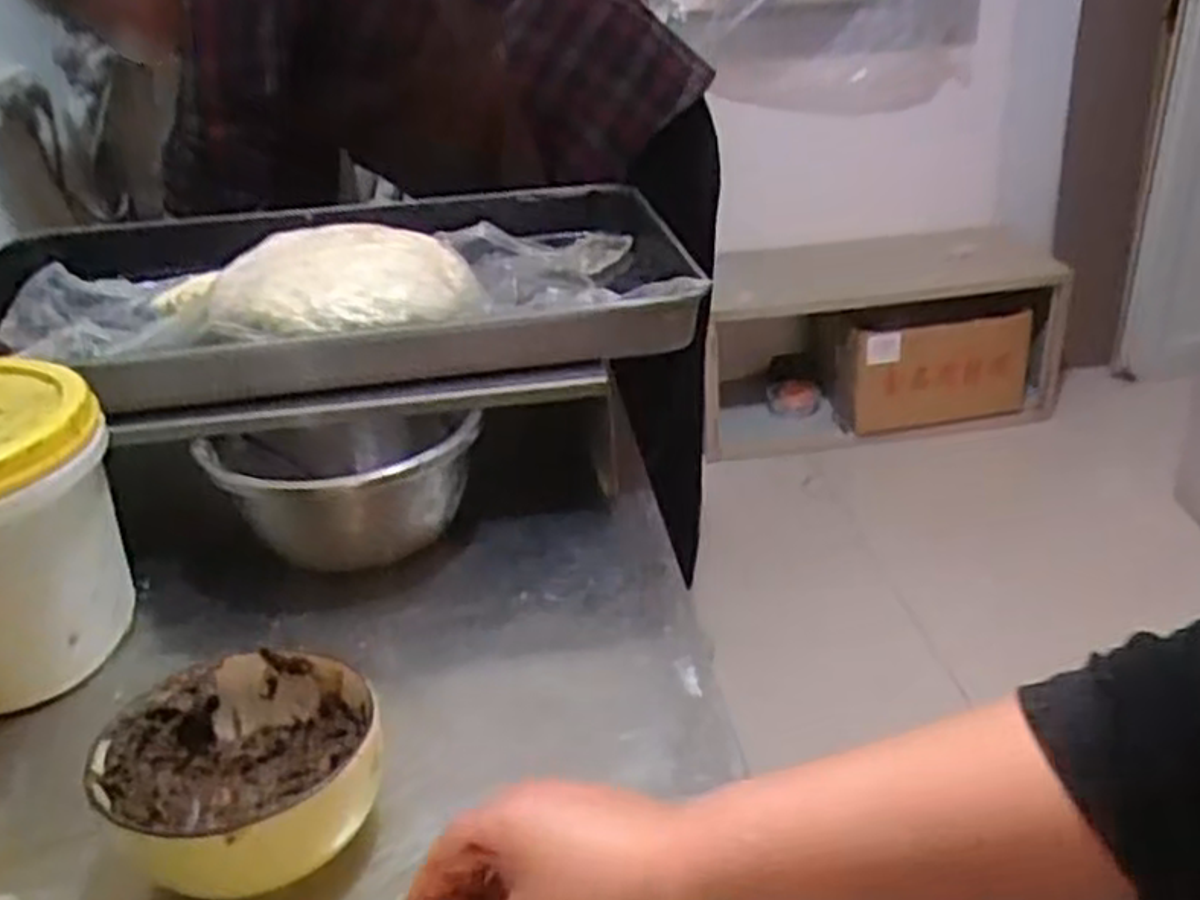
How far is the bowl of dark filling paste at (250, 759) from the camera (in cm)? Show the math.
Opposite edges: (83, 774), (380, 774)
Real size: about 14.3 cm
Size in the image = 380 - 83 = 297 px
Focal length: about 1070 px
Depth = focal length * real size / size in the image = 1070 * 14.3 / 297 = 51.5 cm
